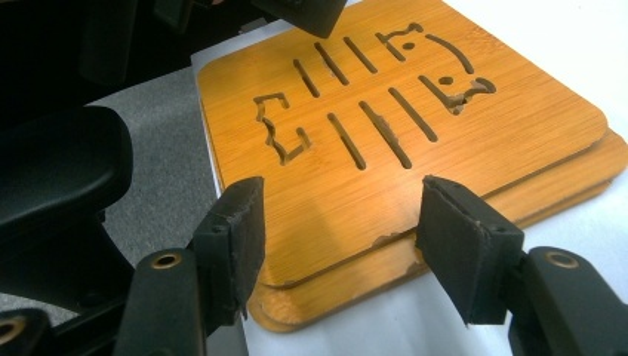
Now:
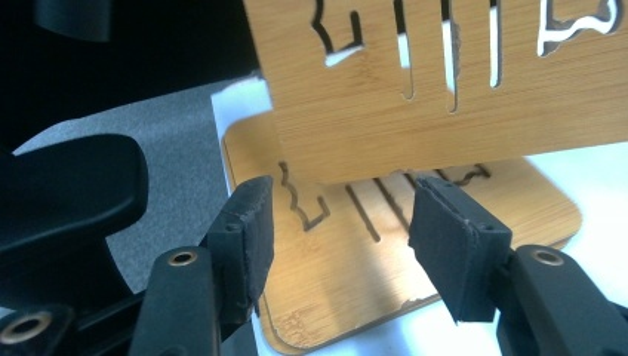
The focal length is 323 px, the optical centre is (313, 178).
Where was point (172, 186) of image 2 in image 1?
[180, 166]
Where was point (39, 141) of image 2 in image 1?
hidden
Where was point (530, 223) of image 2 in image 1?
[545, 135]
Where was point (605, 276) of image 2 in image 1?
out of view
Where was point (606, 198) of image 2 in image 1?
out of view
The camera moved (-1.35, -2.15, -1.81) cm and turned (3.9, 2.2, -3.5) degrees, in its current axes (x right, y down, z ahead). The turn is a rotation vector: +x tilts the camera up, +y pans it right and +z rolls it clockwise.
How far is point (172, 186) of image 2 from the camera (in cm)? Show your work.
Match in image 1: (180, 166)
Lens distortion: small
Corrected for the turn = (180, 166) rotated by (-3.9, -2.2, 3.5) degrees = (166, 179)
Disparity in y = 179 - 186 = -7 px, too small to triangulate
Depth by eye ≈ 108.8 cm
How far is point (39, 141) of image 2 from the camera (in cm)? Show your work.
Match in image 1: hidden, so can't triangulate
Depth by eye ≈ 131.8 cm
